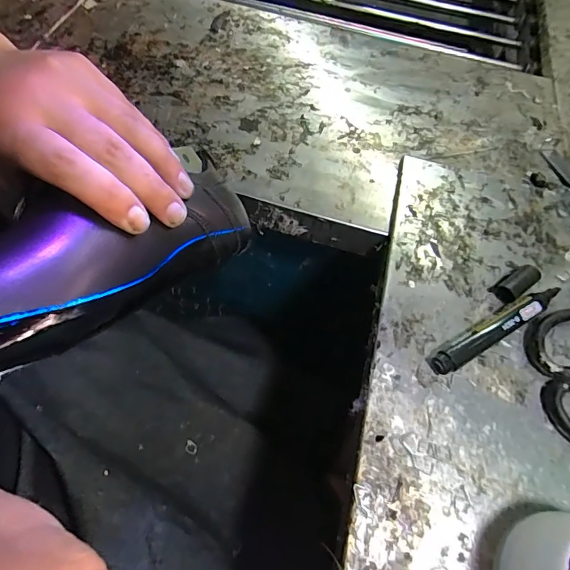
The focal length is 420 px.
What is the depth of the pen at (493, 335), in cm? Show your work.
Opposite edges: (432, 370), (557, 288)
True size across the line of sight: about 11.2 cm
Size in the image = sqrt((557 - 432)^2 + (370 - 288)^2) = 149 px
Distance = focal length * true size / size in the image = 420 * 11.2 / 149 = 31.6 cm
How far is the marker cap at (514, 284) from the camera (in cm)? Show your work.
Opposite edges: (496, 298), (536, 267)
True size across the line of sight: about 4.0 cm
Size in the image = sqrt((536 - 496)^2 + (298 - 267)^2) = 51 px
Distance = focal length * true size / size in the image = 420 * 4.0 / 51 = 32.9 cm
